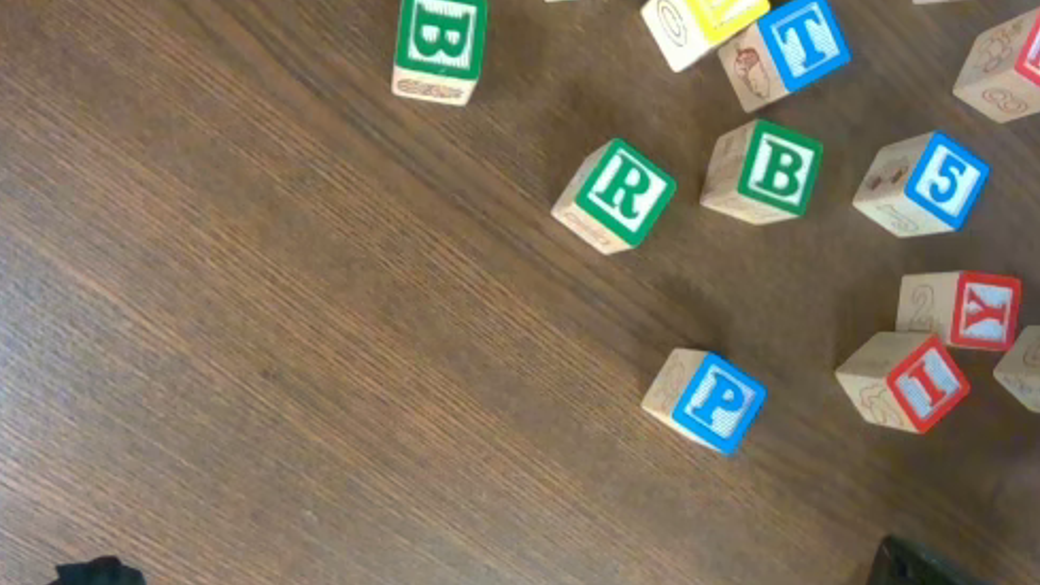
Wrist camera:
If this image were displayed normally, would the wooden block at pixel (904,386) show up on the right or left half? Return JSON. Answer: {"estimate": "right"}
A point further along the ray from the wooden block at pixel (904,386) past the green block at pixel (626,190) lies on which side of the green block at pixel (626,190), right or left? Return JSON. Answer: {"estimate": "left"}
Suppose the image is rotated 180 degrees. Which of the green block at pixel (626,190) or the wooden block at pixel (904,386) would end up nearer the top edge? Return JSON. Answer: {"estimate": "the wooden block"}
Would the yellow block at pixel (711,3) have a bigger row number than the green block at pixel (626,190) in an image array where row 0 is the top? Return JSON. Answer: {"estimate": "no"}
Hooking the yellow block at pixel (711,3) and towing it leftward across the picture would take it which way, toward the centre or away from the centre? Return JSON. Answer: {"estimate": "toward the centre"}
